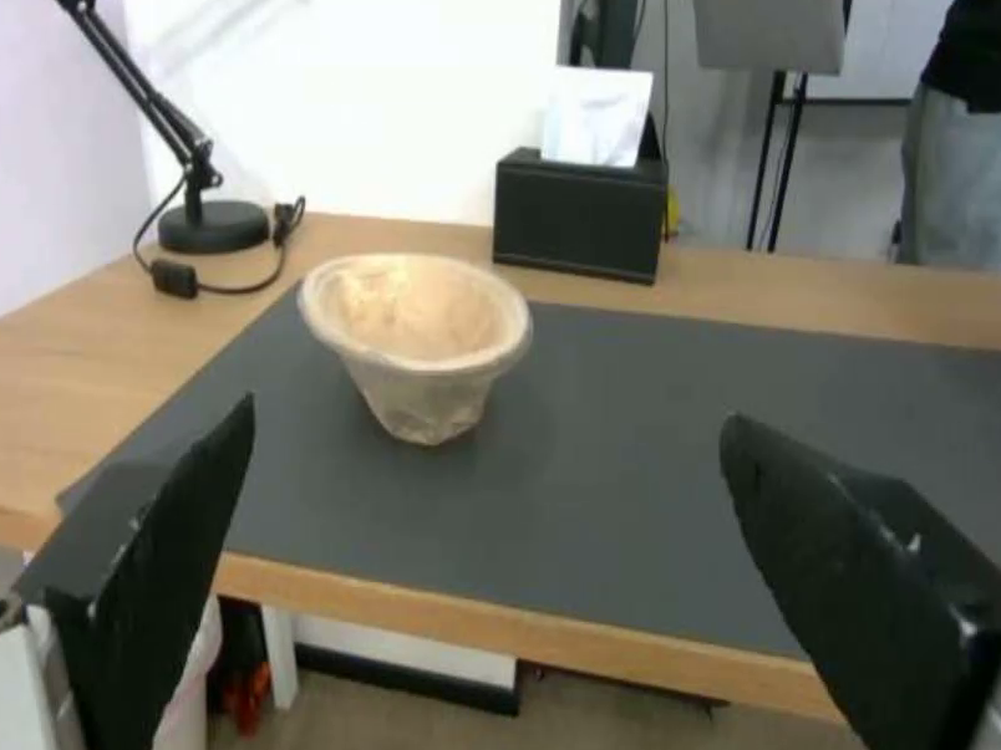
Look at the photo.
What's the span of the tissue box at (578, 219) along its longest direction in mm? No need to be exact. Leave out the unit.
193

What's the depth of the bowl in this frame in mm? No need to be exact. Leave out the unit.
504

Give me the range from the camera to the tissue box at (578, 219). [mm] No need to be exact. Leave out the unit.
707

